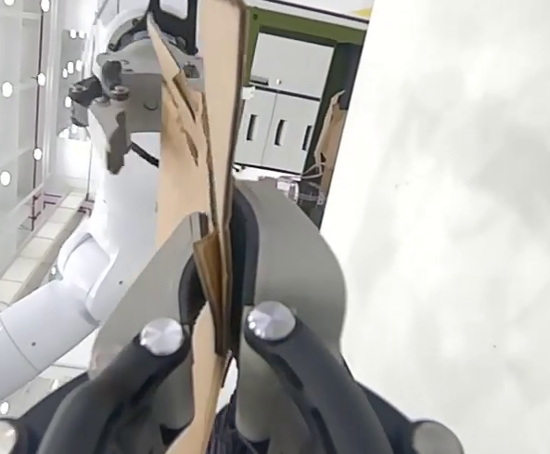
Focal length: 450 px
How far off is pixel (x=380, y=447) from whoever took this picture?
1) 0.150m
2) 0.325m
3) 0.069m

3

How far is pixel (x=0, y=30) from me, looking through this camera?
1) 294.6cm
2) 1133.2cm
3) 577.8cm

3

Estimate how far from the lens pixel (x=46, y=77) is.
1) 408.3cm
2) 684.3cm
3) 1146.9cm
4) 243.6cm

2

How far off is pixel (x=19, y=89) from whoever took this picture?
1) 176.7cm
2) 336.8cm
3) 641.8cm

3

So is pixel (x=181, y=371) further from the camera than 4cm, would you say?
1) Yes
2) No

1

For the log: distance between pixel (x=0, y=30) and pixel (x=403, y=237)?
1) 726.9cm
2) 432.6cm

1

